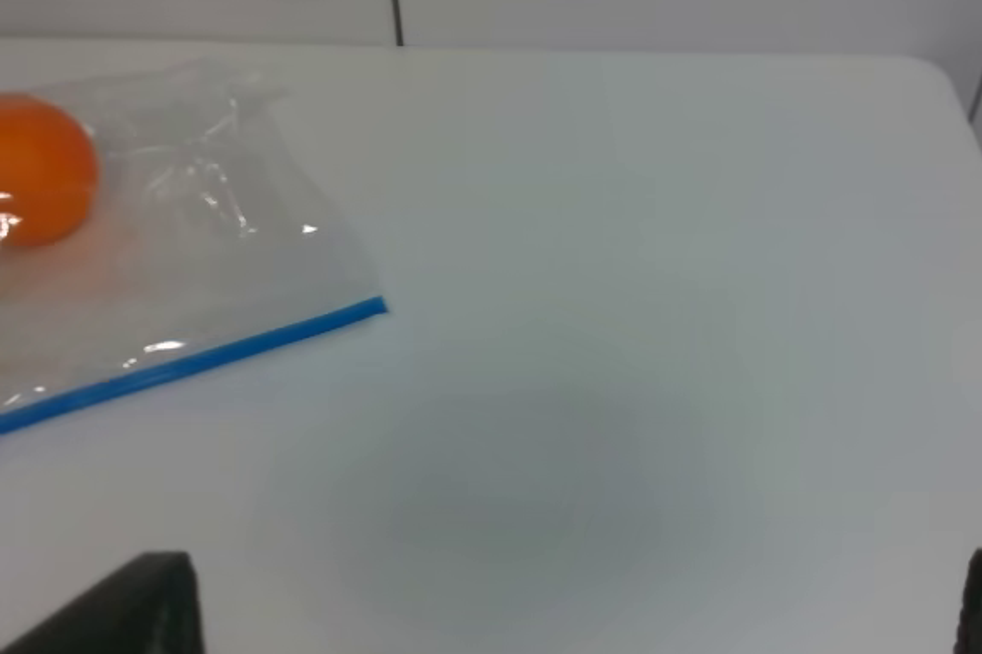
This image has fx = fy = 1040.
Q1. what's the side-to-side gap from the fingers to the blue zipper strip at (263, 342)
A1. 12.8 cm left

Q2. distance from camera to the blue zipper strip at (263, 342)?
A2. Roughly 49.8 cm

